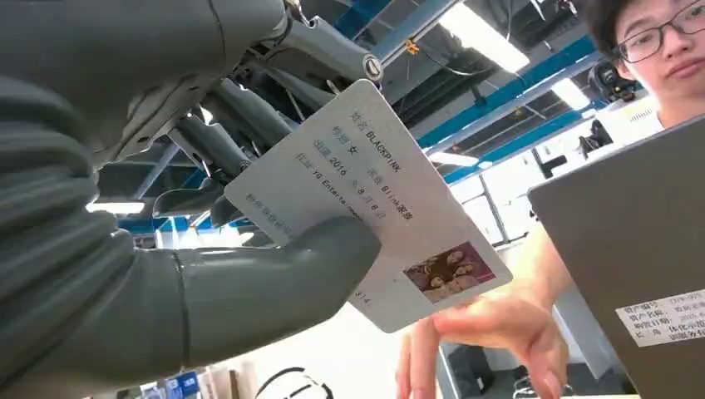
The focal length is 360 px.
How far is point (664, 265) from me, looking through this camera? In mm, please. Around 199 mm.
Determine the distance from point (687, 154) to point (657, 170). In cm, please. Around 1.4 cm.
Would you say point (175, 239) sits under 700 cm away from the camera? Yep.
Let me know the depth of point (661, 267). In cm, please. Around 20.0 cm.
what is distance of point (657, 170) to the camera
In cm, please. Around 18.7 cm.
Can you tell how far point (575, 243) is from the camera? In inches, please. Around 8.6 in.
